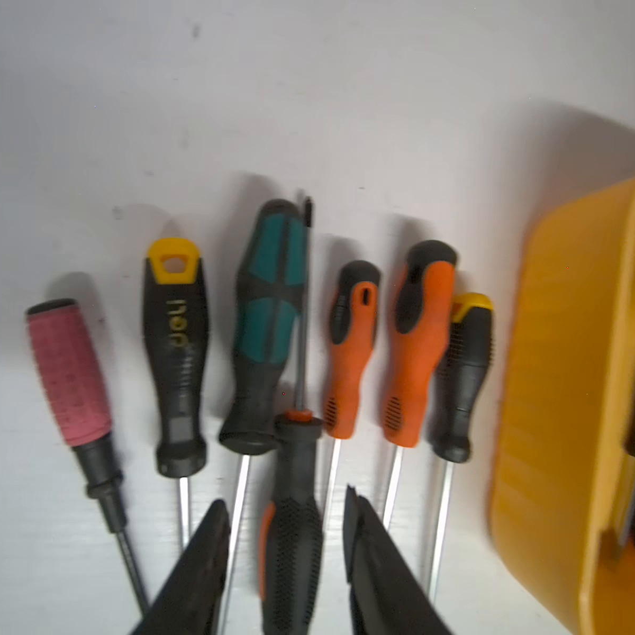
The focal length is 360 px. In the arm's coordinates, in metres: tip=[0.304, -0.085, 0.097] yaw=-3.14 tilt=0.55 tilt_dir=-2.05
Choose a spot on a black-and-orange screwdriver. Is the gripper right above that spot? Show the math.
Black-and-orange screwdriver: at (289, 538)
Going straight down, the gripper lands at: (249, 439)
Gap right in the image ≈ 0.018 m
Gap up in the image ≈ -0.042 m
Image right, in the arm's axes = (cos(yaw), sin(yaw)) = (cos(-3.14), sin(-3.14)) = (-1.000, -0.002)
Image up, in the arm's axes = (-sin(yaw), cos(yaw)) = (0.002, -1.000)
Move = gap right · image right + gap up · image up = 0.018 · (-1.000, -0.002) + (-0.042) · (0.002, -1.000) = (-0.018, 0.042) m
New position = tip + move = (0.304, -0.085) + (-0.018, 0.042) = (0.286, -0.043) m
Distance to move = √((-0.018)² + 0.042²) = 0.046 m
Lined up (within 0.02 m)? 0.046 ≥ 0.02, so no
